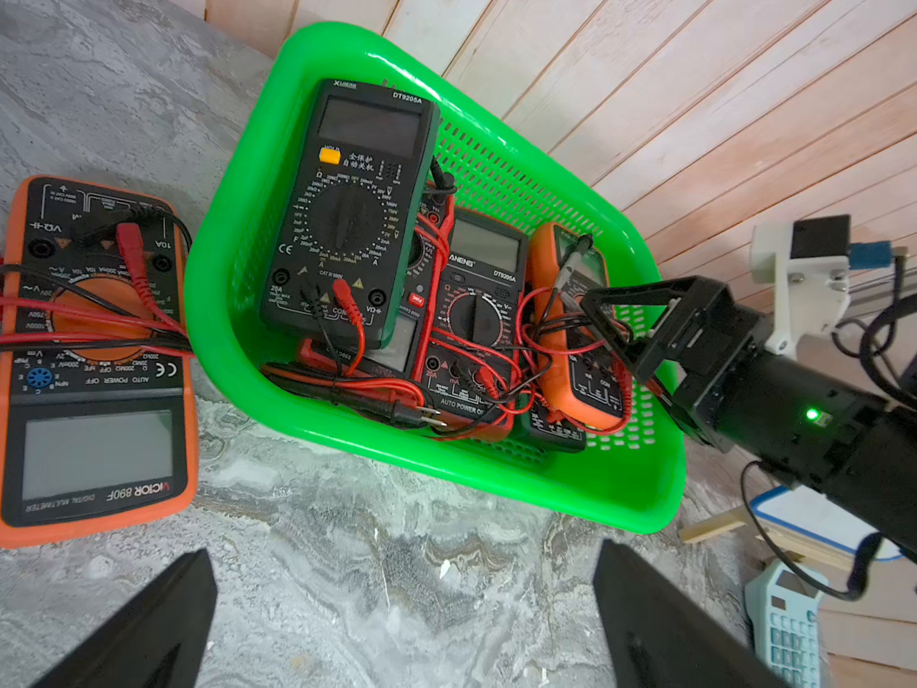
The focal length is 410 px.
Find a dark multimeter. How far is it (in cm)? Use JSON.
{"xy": [348, 224], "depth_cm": 23.5}
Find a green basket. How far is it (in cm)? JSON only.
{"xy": [618, 484], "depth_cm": 32.4}
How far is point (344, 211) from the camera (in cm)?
23.7
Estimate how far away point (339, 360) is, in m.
0.23
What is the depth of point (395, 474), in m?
0.30
